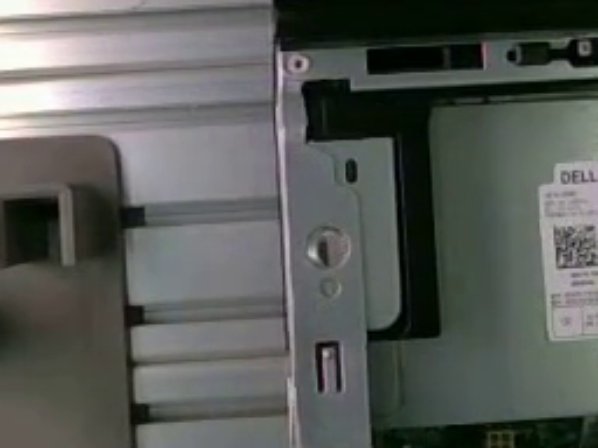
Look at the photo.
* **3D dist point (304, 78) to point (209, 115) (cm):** 17.3
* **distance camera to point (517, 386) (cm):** 22.3
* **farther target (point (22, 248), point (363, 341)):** point (22, 248)
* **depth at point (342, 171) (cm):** 20.8
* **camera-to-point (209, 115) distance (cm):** 37.7
